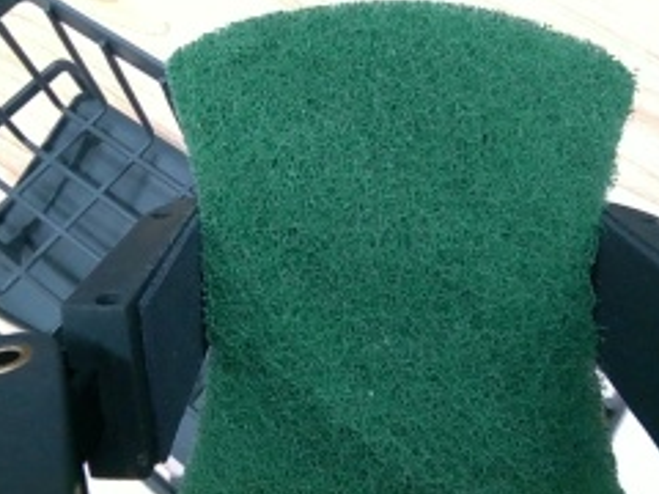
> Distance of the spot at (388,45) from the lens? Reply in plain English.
Roughly 7.7 cm.
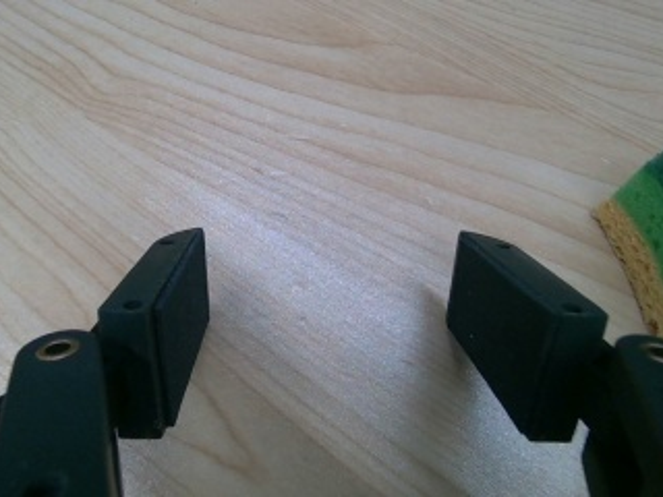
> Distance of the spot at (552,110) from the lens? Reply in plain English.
Roughly 14.8 cm.
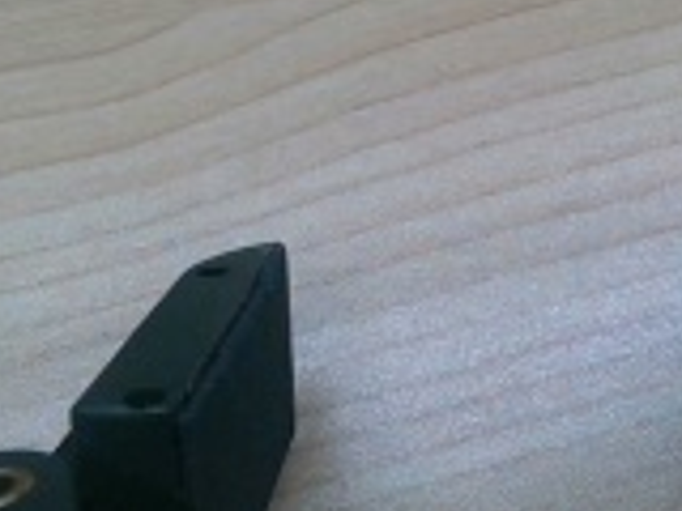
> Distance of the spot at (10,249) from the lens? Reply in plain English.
Roughly 12.7 cm.
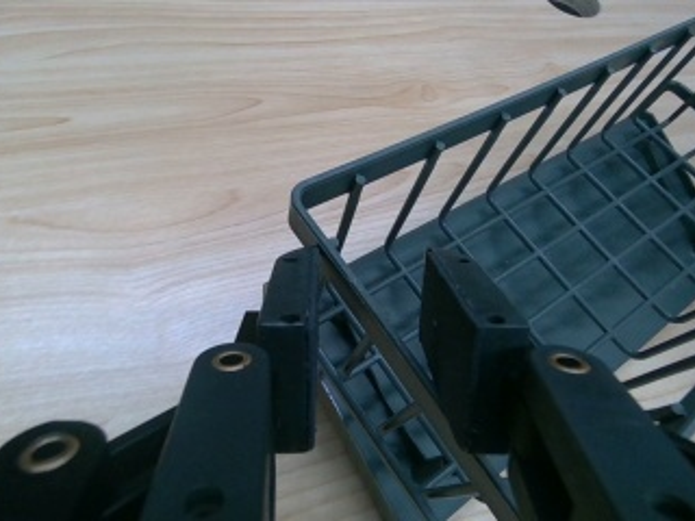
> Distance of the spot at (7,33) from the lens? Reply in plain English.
Roughly 24.8 cm.
